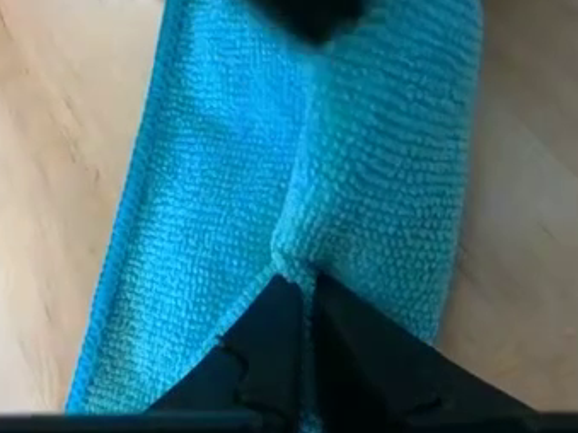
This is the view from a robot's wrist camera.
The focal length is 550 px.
The nearer to the camera, of the spot at pixel (532, 19) and the spot at pixel (179, 254), is the spot at pixel (532, 19).
From the spot at pixel (268, 304) to the spot at pixel (568, 370) it is 2.2 inches.
Measured in 3D, the distance from the spot at pixel (118, 103) to the spot at pixel (179, 254) is 1.9 inches.
From where the picture was taken, the spot at pixel (7, 188) is about 6.3 inches away.
The camera is separated from the spot at pixel (268, 304) by 3.6 inches.
Between the spot at pixel (568, 370) and the spot at pixel (118, 103), the one that comes first in depth is the spot at pixel (568, 370).
The picture puts the spot at pixel (565, 45) at a depth of 4.2 inches.
